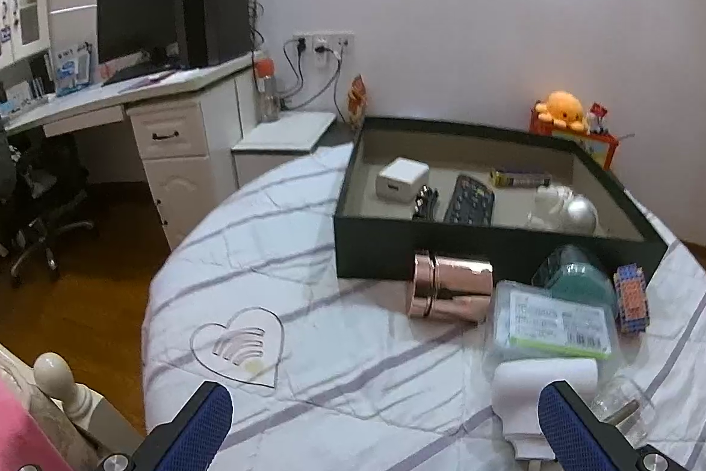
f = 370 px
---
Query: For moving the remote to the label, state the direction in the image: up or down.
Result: Down
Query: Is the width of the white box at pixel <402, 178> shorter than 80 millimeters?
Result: Yes
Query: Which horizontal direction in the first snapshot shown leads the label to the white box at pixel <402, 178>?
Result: Left
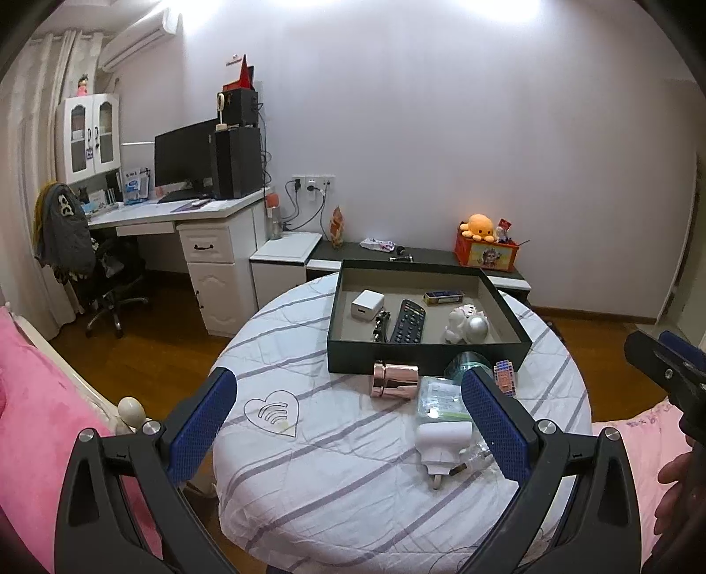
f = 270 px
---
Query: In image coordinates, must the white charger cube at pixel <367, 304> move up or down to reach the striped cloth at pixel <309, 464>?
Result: Down
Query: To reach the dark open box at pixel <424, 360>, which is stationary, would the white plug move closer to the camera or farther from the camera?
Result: Farther
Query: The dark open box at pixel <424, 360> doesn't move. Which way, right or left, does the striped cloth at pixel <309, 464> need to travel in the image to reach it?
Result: Right
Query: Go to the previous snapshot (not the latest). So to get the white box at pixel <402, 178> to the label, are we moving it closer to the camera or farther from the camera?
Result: Closer
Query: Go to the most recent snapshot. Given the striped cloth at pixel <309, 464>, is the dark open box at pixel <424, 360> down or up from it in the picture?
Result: Up
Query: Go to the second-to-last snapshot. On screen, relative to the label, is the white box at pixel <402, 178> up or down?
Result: Up
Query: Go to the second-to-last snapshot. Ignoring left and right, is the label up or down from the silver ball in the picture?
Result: Down
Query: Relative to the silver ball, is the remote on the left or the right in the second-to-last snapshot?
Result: Left
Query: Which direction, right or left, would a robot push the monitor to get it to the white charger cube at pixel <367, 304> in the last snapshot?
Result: Right
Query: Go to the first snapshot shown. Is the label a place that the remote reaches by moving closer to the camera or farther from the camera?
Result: Closer
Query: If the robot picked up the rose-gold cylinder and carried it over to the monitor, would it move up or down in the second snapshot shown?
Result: Up
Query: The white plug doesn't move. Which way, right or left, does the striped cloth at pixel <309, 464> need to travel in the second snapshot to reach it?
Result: Right
